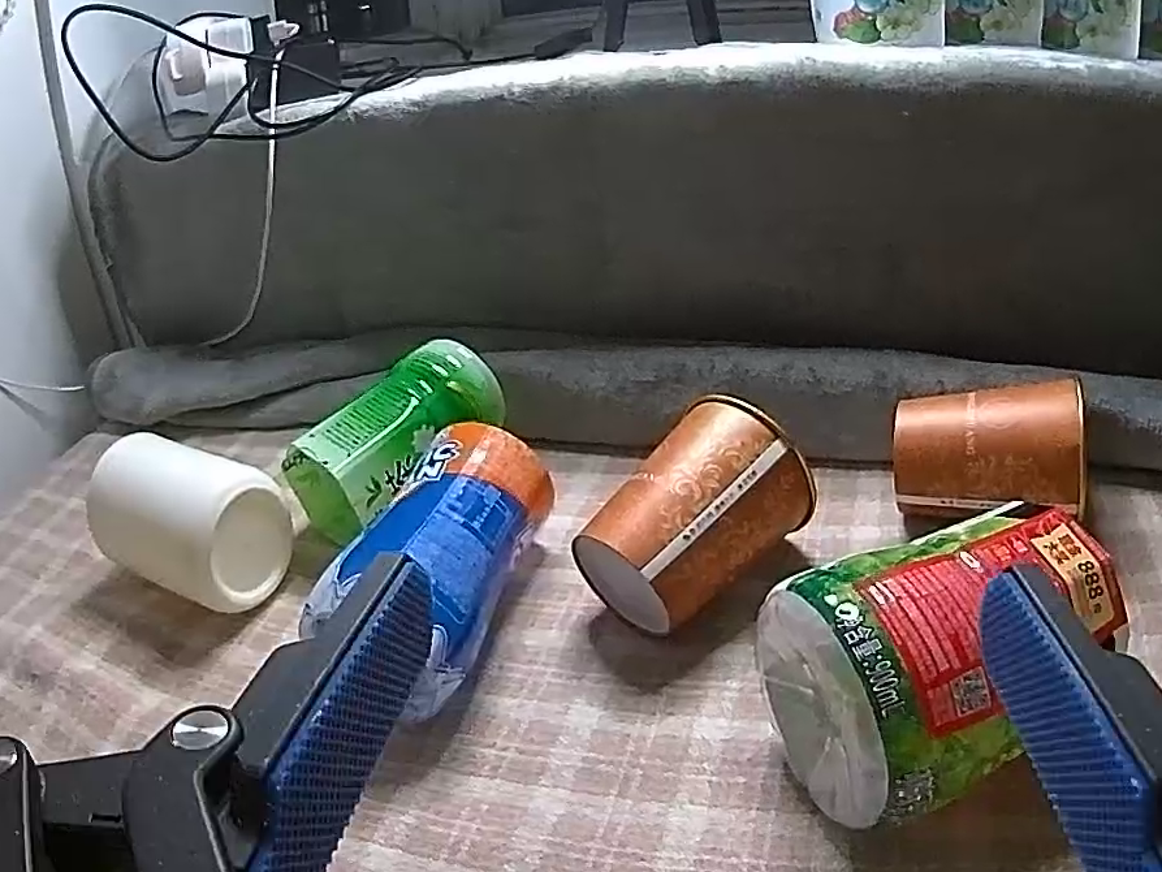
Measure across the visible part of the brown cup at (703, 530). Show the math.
Real size ≈ 5.6 cm
Endpoints: (647, 461), (738, 573)
Size in pixels = √((738 − 647)² + (573 − 461)²) = 144 px
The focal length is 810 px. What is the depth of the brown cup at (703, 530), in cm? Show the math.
Distance = focal length × real size ÷ size in pixels = 810 × 5.6 ÷ 144 = 31.5 cm
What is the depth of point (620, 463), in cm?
41.9
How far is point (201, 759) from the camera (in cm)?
6.3
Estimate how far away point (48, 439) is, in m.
0.479
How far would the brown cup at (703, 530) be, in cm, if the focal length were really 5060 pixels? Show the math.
Distance = focal length × real size ÷ size in pixels = 5060 × 5.6 ÷ 144 = 196.8 cm
